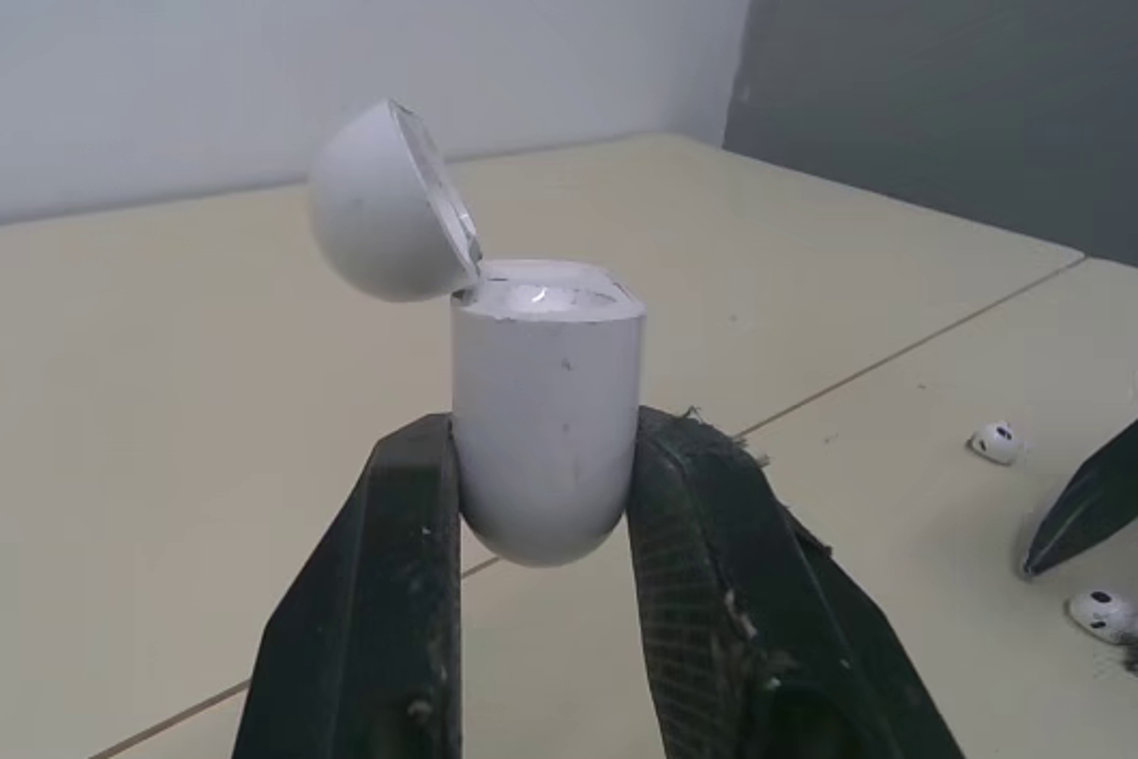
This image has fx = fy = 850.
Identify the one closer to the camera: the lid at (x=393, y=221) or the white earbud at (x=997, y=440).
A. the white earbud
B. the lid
B
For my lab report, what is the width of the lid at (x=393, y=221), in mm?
14 millimeters
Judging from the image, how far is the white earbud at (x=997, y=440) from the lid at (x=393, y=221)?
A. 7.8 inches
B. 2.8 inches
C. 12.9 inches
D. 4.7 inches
C
